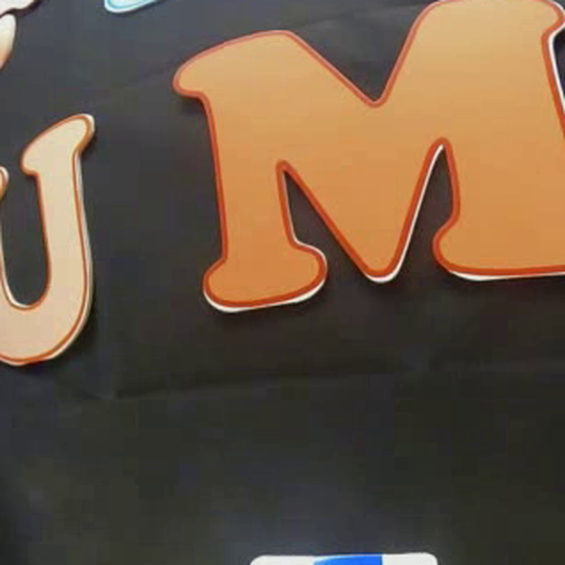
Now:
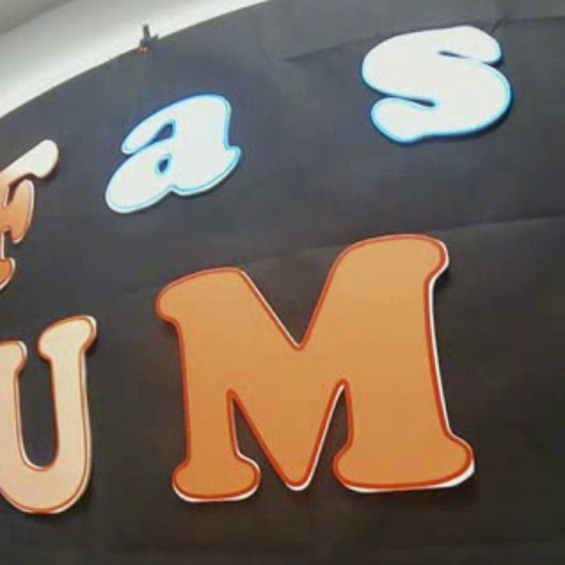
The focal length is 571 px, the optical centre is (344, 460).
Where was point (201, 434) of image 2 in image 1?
[242, 223]
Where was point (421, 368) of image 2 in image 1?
[549, 124]
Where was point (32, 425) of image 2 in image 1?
[18, 257]
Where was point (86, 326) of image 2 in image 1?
[80, 125]
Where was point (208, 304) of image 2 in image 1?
[246, 69]
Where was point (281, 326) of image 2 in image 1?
[349, 82]
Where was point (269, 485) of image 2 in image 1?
[340, 279]
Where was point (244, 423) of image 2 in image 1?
[302, 201]
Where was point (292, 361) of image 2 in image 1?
[367, 120]
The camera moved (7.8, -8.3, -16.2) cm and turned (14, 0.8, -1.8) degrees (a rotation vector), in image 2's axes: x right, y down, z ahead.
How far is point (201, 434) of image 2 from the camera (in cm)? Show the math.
In image 1: (242, 223)
Lens distortion: too large to triangulate
Depth by eye ≈ 65.9 cm
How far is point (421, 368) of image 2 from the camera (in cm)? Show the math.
In image 1: (549, 124)
Lens distortion: too large to triangulate
Depth by eye ≈ 56.2 cm
